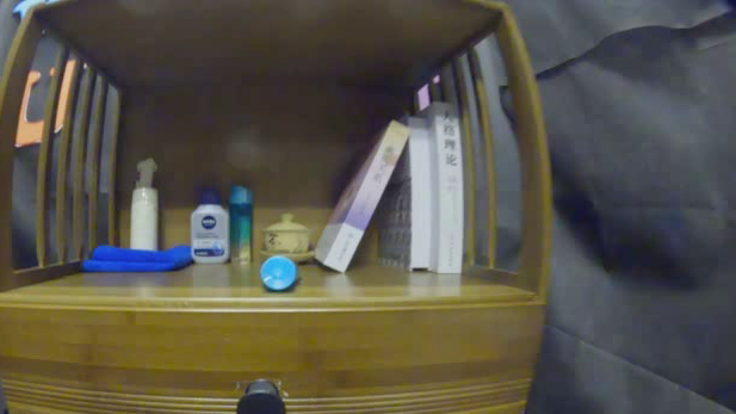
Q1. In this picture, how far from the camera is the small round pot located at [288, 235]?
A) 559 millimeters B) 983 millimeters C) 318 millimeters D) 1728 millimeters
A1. A

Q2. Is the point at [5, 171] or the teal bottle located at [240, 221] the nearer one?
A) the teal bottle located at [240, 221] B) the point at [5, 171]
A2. B

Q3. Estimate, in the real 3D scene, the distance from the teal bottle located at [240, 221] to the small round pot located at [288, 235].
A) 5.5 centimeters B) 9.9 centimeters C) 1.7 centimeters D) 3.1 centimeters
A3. B

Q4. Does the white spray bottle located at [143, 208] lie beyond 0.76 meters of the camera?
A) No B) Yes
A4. A

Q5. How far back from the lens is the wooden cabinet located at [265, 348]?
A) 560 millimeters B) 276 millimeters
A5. B

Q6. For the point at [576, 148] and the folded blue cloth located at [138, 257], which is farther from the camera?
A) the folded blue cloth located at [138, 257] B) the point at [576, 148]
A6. B

